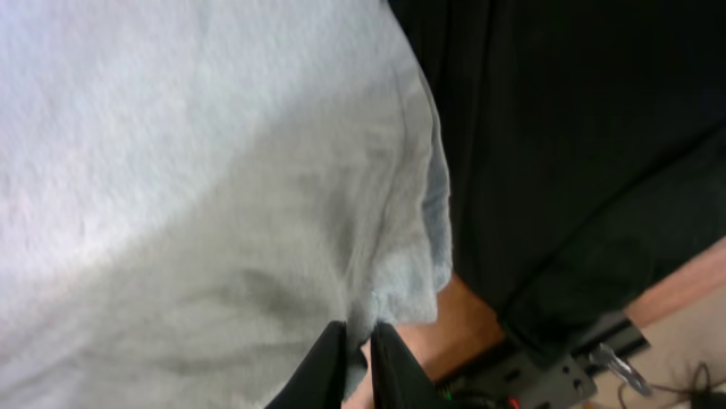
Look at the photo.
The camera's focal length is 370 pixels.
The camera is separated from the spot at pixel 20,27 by 29 cm.
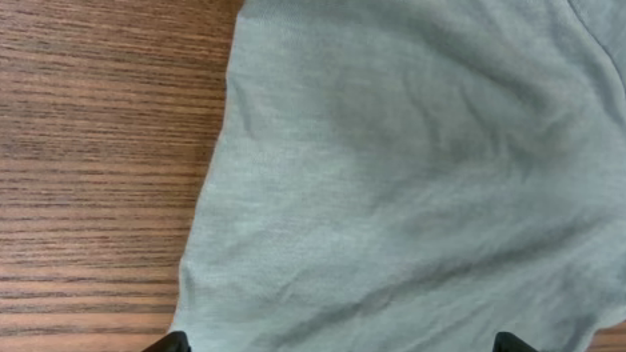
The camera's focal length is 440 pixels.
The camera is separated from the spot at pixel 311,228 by 14 cm.
